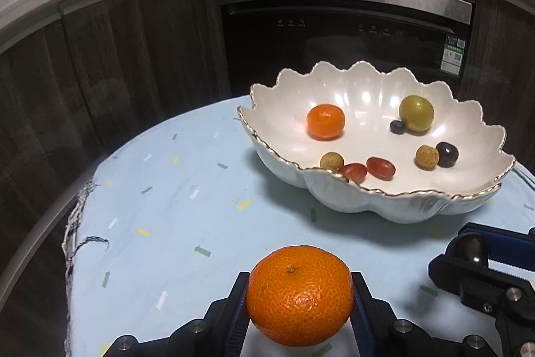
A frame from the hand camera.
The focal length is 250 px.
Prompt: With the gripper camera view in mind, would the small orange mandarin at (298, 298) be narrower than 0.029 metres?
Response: No.

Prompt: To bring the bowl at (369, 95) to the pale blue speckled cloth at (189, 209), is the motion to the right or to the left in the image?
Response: Left.

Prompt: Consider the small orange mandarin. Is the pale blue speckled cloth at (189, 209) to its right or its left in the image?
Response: Left.

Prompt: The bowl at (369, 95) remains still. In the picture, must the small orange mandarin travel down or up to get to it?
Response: Up.

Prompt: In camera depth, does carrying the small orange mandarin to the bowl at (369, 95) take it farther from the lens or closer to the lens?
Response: Farther.

